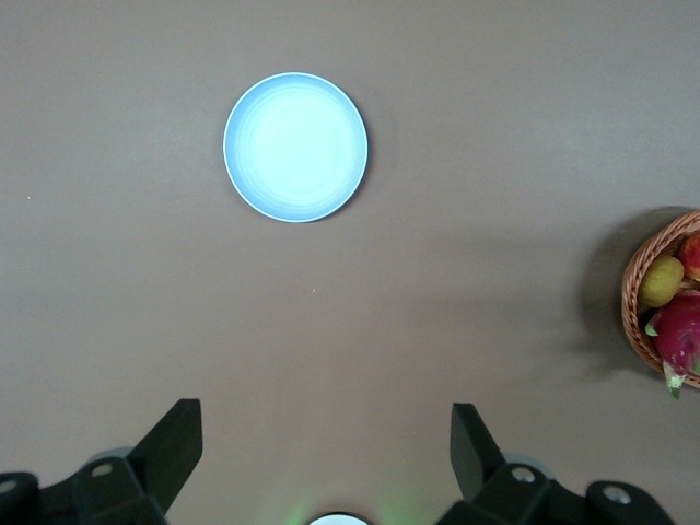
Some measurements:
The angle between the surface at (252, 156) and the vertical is 77°.
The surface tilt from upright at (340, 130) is 79°.
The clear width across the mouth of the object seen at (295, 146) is 18.5 cm.
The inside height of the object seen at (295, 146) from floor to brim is 1.5 cm.
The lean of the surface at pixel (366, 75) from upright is 90°.
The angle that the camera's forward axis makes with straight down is 11°.
